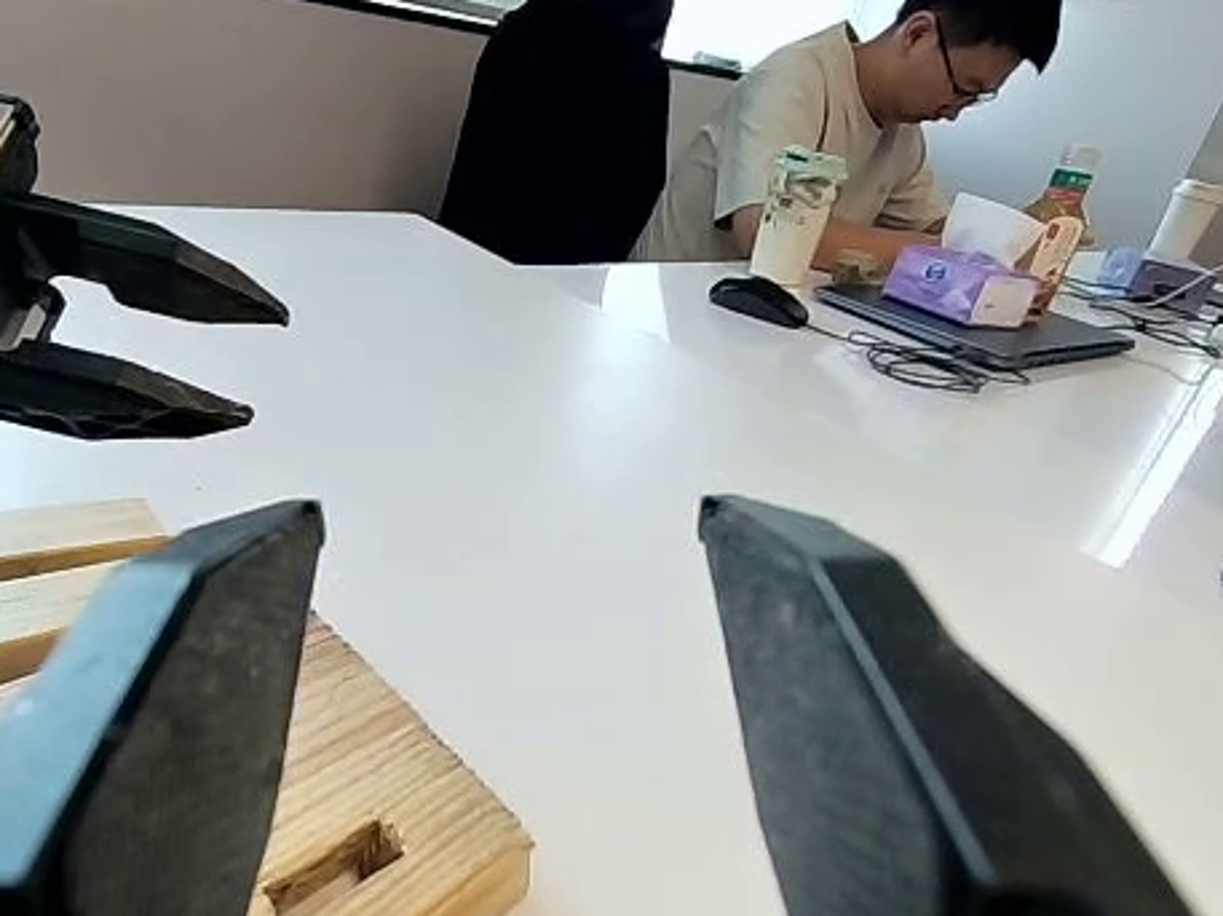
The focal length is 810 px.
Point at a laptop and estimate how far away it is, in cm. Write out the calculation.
Location: (1071, 346)
Opposite edges: (860, 317), (1116, 355)
Size in pixels = sqrt((1116 - 860)^2 + (355 - 317)^2) = 259 px
True size: about 24.4 cm
Distance = focal length * true size / size in pixels = 810 * 24.4 / 259 = 76.3 cm
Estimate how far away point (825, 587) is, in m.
0.070
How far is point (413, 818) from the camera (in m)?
0.204
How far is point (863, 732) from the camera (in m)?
0.063
